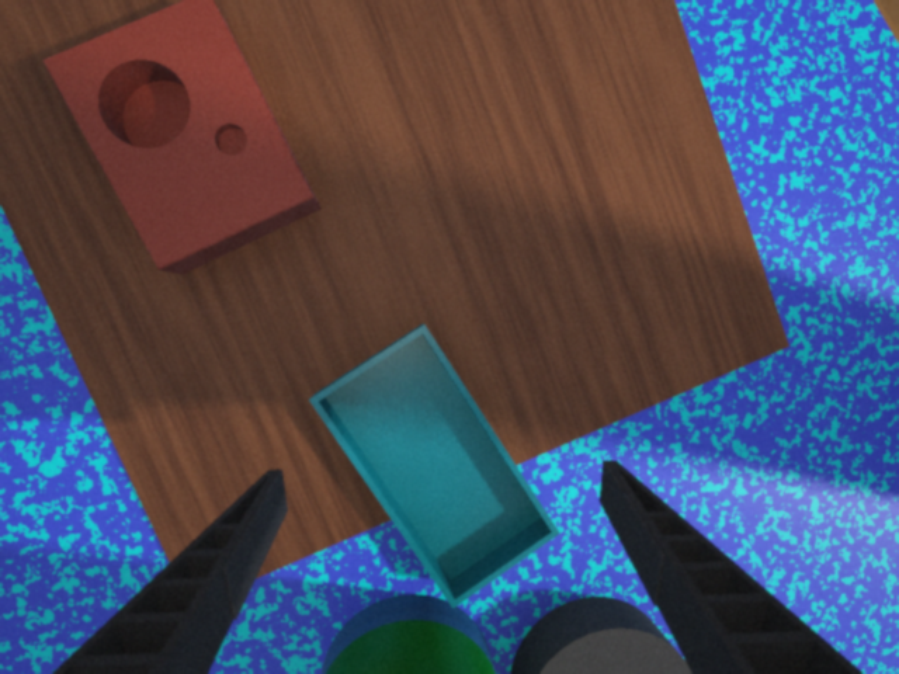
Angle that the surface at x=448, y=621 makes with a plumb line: 1 degree
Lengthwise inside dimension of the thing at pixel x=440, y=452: 8.3 cm
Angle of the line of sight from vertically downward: 7 degrees
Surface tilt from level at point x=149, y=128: 0 degrees
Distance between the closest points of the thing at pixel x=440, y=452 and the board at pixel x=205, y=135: 5.3 cm
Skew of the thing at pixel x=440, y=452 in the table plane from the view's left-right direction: 57 degrees
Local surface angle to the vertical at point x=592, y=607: 0 degrees
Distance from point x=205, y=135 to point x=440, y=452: 12.9 cm
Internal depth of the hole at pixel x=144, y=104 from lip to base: 1.3 cm
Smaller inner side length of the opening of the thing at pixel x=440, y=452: 4.1 cm
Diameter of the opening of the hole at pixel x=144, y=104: 2.6 cm
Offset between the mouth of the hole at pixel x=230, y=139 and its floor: 0.4 cm
